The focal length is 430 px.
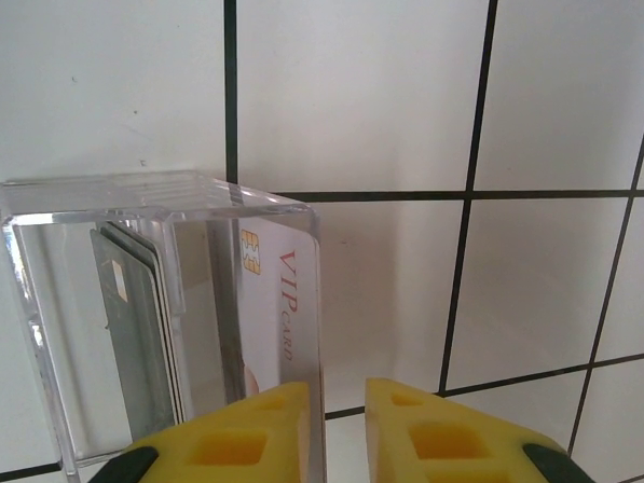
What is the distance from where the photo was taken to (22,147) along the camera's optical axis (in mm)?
128

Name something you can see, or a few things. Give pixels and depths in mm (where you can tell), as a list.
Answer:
- credit cards [269, 305]: 113 mm
- clear box [146, 196]

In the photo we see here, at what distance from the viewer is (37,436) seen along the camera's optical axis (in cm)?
15.3

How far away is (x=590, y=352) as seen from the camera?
0.779 feet

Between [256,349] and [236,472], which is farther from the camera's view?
[256,349]

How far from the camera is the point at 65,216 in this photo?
0.096 meters

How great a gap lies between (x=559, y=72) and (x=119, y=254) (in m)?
0.186

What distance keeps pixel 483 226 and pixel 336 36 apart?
103 millimetres

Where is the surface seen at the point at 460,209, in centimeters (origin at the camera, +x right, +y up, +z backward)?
(6.0, 1.4, -18.4)

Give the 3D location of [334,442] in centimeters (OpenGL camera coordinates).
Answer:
(0.6, -9.3, -19.6)

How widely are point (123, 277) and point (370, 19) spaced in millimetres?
118

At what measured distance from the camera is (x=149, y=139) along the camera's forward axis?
138 mm

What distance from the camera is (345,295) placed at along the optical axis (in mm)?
177

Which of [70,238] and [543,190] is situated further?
[543,190]

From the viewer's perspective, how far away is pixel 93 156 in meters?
0.135

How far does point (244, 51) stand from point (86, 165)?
0.205 ft

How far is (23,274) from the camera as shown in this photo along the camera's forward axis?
13.7 centimetres

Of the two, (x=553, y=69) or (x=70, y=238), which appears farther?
(x=553, y=69)
